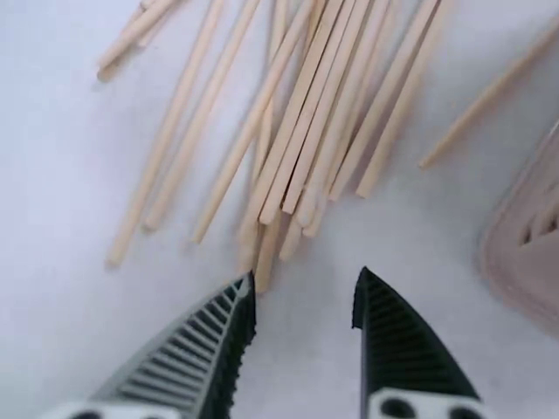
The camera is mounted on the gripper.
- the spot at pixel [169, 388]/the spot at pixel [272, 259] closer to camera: the spot at pixel [169, 388]
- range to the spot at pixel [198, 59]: 8 in
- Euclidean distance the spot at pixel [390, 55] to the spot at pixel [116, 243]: 6 in
